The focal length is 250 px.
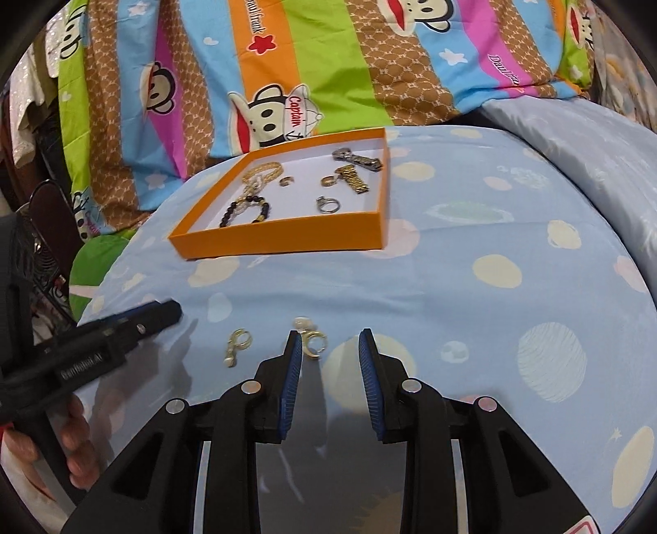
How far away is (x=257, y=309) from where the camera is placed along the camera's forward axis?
0.562 ft

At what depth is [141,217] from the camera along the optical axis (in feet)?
1.770

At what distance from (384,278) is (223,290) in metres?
0.126

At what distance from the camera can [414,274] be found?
159 mm

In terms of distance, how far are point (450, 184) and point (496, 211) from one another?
2.32 inches

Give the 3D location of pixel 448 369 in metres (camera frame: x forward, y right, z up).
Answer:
(0.113, 0.059, -0.047)

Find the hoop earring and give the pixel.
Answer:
[312, 341]

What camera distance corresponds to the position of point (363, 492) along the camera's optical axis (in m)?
0.083

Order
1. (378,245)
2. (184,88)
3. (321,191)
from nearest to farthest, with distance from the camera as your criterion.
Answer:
(378,245), (321,191), (184,88)

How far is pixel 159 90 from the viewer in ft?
1.505

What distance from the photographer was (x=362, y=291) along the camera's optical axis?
160 millimetres

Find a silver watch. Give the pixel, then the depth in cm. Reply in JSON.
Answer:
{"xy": [357, 158], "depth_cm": 28.5}

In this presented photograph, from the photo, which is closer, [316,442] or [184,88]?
[316,442]

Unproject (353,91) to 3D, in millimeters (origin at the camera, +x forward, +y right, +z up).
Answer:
(437, 49, 392)

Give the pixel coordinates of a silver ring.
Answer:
[327,204]

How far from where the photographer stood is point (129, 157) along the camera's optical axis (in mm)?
447

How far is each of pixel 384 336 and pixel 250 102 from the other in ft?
1.801

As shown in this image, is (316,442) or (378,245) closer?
(316,442)

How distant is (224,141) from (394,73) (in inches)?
16.08

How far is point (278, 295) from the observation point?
0.575ft
